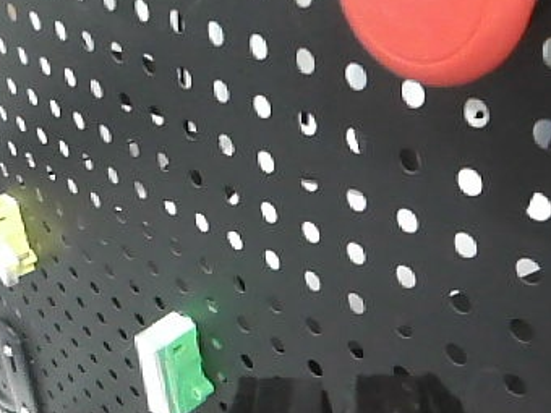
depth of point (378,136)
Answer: ~19.6 cm
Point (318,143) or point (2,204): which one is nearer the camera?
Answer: point (318,143)
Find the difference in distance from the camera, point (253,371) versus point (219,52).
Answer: ~4.8 cm
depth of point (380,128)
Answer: ~19.4 cm
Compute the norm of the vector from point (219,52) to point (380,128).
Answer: ~5.9 cm
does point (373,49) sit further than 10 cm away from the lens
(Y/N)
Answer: Y
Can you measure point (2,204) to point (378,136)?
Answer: ~23.0 cm
